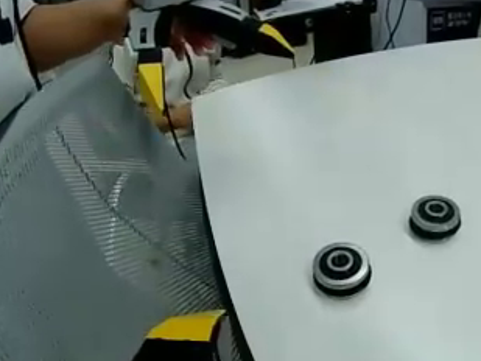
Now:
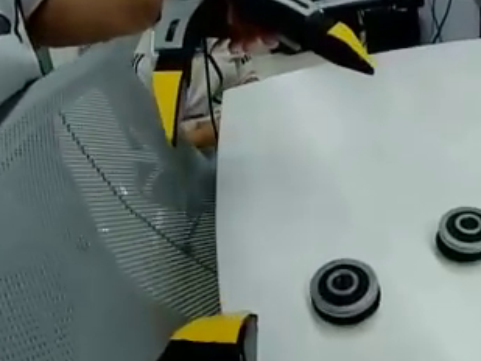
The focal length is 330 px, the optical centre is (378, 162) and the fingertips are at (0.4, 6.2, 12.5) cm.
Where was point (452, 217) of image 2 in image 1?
[421, 203]
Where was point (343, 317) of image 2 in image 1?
[342, 289]
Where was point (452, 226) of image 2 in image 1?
[422, 210]
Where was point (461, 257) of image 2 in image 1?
[431, 235]
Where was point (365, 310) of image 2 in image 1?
[360, 283]
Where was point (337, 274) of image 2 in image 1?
[334, 254]
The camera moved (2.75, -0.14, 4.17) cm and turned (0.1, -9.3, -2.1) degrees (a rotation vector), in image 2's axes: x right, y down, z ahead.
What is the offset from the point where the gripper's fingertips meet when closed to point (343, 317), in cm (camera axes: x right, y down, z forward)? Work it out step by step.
Same point in image 1: (342, 289)
Lens distortion: large, but it mostly cancels out here
With the camera's turn undone = (342, 289) rotated by (-0.1, 9.3, 2.1) degrees = (391, 289)
Shift in x = 391 - 343 = 48 px
Pixels from centre = 391 - 378 = 13 px
Depth = (focal length · move right - pixels from centre · move ahead) / shift = (330 · 2.75 - 13 · 4.17) / 48 = (907.5 - 54.21) / 48 = 853.29 / 48 = 17.8 cm
Right of the camera ≈ -2.0 cm
Down from the camera ≈ 9.1 cm
Offset = (right, down, depth) - fingertips = (-2.0, 9.1, 17.8) - (0.4, 6.2, 12.5) = (-2.4, 2.9, 5.3) cm
Between the fingers? no
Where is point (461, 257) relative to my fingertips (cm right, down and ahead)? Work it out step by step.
Same point in image 1: (431, 235)
Lens distortion: too large to triangulate
Depth ≈ 20.9 cm
Right of the camera ≈ 5.6 cm
Down from the camera ≈ 6.3 cm
Offset = (right, down, depth) - fingertips = (5.6, 6.3, 20.9) - (0.4, 6.2, 12.5) = (5.2, 0.1, 8.4) cm
Between the fingers? no
